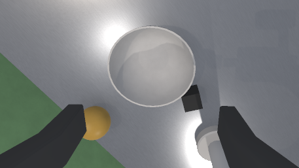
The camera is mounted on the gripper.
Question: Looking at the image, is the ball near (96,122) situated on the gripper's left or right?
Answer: Left.

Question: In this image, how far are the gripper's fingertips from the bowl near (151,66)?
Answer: My estimate: 286 mm.

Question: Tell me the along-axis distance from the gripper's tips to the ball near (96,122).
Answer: About 226 mm, forward only.

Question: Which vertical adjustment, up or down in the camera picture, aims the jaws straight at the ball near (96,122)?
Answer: In the picture, down.

